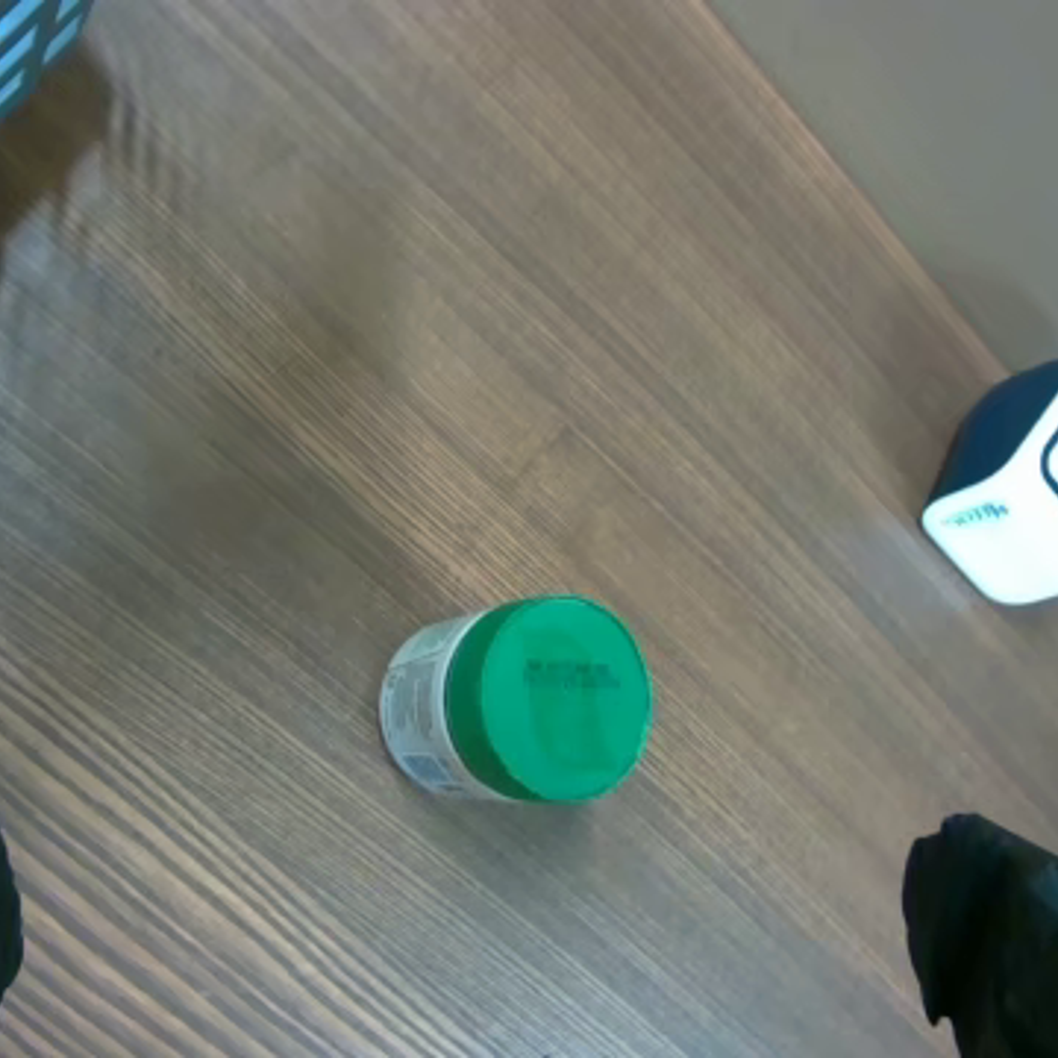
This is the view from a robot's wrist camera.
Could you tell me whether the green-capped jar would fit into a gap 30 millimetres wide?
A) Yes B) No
B)
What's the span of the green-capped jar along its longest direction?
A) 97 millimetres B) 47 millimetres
A)
